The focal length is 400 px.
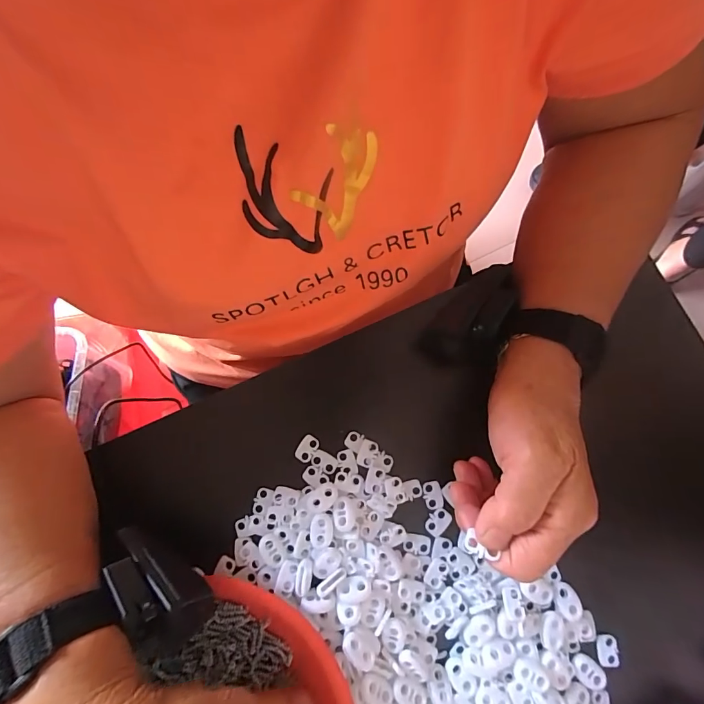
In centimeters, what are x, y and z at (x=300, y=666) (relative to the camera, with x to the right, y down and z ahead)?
(-3.2, 19.7, 24.7)

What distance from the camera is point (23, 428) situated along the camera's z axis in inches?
9.76

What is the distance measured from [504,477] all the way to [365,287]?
0.467 ft

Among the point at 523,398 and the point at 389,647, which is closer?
the point at 523,398

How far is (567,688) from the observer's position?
25.1 centimetres

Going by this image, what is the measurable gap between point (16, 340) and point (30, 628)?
0.142 m

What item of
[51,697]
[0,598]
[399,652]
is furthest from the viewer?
[399,652]

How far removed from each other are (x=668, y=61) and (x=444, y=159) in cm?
14.9

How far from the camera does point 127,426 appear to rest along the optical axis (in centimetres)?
55.5

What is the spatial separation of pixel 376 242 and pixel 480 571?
226 mm

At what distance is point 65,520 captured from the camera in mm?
230

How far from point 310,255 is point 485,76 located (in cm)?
12.1

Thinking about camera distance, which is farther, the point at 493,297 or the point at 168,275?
the point at 493,297

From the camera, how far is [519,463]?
19.2cm

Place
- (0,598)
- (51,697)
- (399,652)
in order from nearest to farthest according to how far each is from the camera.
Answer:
1. (51,697)
2. (0,598)
3. (399,652)

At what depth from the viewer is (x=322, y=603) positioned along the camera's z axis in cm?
25.5

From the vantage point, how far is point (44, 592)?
0.192 m

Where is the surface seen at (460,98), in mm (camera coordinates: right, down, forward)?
(51, -119, 185)

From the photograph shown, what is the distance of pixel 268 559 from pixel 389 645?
94mm

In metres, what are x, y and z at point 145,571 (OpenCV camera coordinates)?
(-0.114, 0.121, 0.218)

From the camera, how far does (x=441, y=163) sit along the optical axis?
0.205 metres

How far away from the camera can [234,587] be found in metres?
0.262

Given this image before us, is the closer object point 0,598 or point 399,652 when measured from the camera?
point 0,598
